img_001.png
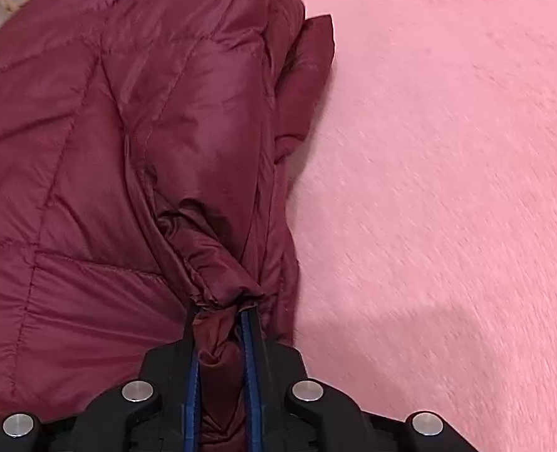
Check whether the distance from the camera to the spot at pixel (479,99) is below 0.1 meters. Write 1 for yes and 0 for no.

0

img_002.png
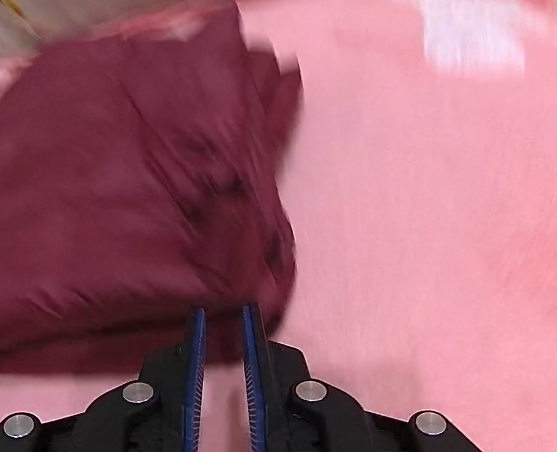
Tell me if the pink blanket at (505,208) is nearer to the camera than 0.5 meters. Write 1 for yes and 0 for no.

1

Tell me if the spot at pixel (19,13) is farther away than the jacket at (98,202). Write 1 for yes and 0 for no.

1

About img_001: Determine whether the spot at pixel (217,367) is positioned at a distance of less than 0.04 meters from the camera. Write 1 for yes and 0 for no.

0

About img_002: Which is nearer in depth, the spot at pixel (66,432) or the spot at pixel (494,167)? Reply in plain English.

The spot at pixel (66,432) is nearer.

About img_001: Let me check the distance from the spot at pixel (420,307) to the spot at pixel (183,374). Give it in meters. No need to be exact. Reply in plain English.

I get 0.08 meters.

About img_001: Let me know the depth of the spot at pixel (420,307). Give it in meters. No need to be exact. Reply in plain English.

Somewhere near 0.12 meters.

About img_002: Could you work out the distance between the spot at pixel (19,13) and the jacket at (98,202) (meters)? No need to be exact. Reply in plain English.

They're about 0.52 meters apart.

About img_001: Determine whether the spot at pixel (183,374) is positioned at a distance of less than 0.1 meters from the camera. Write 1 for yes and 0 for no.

1

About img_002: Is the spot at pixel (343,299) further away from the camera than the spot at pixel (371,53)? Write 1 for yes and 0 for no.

0

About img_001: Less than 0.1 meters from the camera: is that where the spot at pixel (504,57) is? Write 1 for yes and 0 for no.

0

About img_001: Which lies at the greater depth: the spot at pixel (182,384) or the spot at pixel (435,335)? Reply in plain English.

The spot at pixel (435,335).

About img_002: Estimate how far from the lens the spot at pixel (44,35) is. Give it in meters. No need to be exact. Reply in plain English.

Around 0.48 meters.

